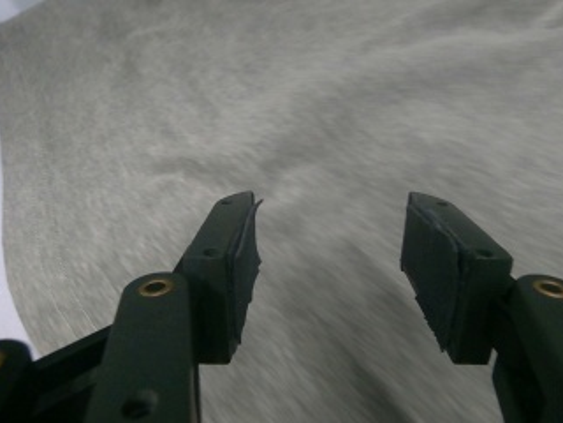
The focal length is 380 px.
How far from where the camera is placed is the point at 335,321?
0.115m

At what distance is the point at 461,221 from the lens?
0.265ft

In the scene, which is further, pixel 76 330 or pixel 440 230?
pixel 76 330

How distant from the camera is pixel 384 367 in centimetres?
10.7

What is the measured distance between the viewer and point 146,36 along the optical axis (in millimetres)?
202

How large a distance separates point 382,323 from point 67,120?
16.2 centimetres

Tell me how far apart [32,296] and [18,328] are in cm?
1.1

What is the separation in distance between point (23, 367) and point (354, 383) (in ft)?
0.263

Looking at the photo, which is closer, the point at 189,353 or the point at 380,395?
the point at 189,353

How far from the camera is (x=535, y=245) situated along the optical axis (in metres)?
0.116

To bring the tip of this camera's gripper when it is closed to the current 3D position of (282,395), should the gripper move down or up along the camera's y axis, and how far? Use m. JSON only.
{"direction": "down", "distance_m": 0.045}

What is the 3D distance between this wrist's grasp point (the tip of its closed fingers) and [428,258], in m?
0.034

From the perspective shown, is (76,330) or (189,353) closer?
(189,353)

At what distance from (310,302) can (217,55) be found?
0.128 meters

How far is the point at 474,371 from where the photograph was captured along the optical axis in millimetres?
102

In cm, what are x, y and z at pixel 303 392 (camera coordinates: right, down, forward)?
(0.6, 5.1, 10.7)

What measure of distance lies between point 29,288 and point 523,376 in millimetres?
151

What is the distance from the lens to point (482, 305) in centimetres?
7.0

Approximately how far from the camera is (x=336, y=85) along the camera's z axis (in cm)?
16.2

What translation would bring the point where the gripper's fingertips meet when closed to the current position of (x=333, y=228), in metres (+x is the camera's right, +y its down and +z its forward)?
(0.003, -0.001, 0.018)

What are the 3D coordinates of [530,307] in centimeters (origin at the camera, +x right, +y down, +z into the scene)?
(4.0, 1.6, 6.0)

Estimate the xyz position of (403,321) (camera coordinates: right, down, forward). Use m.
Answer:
(0.036, 0.033, 0.112)

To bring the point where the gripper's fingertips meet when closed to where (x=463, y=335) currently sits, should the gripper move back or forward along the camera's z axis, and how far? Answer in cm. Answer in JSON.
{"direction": "back", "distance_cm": 4.0}

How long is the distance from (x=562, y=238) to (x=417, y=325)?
0.055 metres

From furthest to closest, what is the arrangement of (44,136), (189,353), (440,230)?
(44,136) > (440,230) > (189,353)

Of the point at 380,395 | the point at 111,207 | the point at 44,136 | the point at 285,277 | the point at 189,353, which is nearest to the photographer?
the point at 189,353

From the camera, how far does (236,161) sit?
0.151 metres
